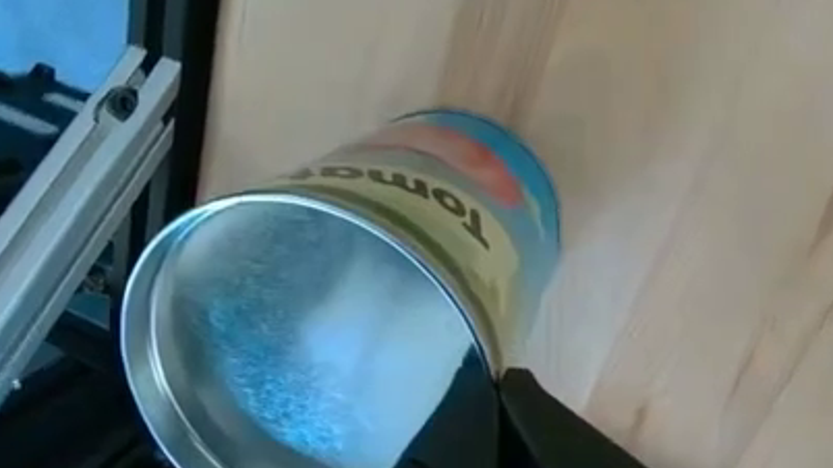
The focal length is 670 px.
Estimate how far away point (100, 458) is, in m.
0.215
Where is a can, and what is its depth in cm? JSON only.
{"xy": [320, 290], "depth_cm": 12.3}
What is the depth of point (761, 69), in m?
0.156
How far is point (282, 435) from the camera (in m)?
0.130
